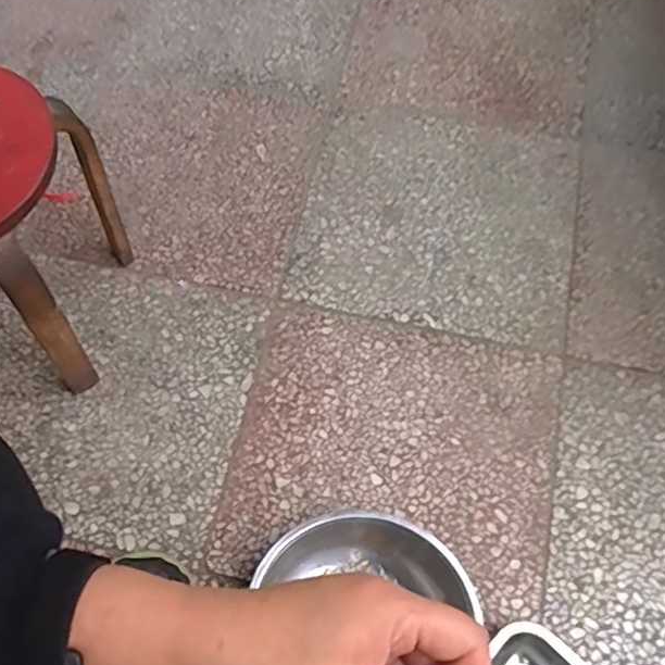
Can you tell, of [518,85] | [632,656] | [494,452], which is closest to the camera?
[632,656]

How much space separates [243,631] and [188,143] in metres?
1.004

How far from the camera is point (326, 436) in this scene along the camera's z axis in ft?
2.829

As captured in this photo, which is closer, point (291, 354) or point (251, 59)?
point (291, 354)

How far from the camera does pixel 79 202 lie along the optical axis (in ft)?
3.403

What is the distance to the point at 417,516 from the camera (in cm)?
81.6

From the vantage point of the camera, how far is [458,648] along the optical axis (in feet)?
0.819

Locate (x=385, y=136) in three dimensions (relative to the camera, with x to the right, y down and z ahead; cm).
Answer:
(7.8, -30.8, 115.2)

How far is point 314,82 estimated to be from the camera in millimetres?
1225

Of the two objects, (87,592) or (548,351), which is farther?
(548,351)

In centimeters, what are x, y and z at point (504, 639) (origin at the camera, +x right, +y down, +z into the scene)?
(18.7, 33.7, 71.0)

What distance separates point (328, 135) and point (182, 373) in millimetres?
493

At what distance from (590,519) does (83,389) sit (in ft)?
2.193

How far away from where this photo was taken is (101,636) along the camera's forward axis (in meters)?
0.233

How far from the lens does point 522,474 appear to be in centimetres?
85.6

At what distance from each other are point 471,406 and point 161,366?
1.378 feet

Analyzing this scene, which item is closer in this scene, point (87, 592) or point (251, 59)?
point (87, 592)

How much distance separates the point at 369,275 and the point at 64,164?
0.512 metres

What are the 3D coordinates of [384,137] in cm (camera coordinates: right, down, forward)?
(7.6, -30.6, 115.1)

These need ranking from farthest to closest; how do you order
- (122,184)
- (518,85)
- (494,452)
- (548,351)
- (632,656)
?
(518,85), (122,184), (548,351), (494,452), (632,656)

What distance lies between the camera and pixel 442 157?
44.56 inches

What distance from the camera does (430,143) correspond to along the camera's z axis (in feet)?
3.767

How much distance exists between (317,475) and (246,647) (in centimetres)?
60.1
